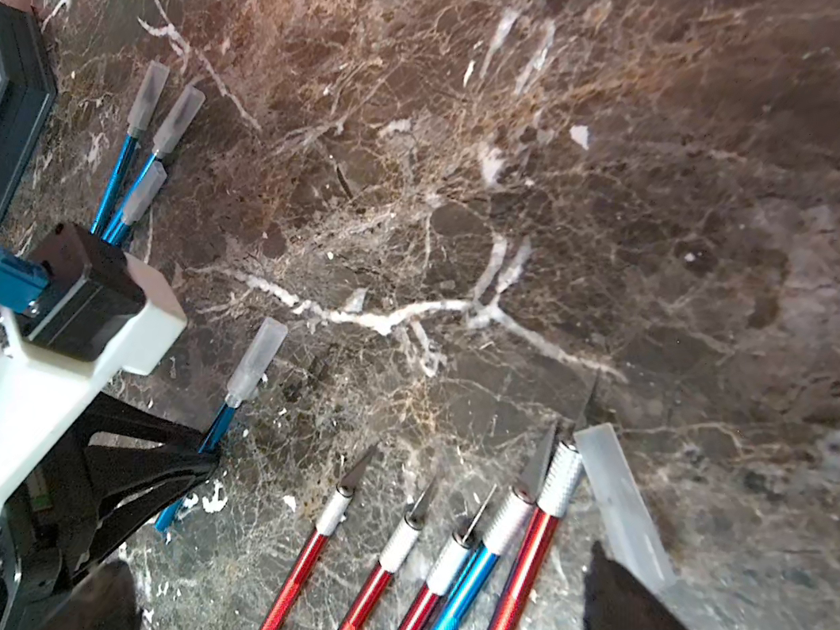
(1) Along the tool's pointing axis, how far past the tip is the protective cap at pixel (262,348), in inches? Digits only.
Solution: 5.6
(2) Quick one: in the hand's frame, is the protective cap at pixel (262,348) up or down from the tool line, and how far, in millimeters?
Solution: 47 down
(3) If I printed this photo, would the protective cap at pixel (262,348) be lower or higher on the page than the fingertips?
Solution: higher
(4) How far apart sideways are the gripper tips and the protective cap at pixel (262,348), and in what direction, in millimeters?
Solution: 43 to the left
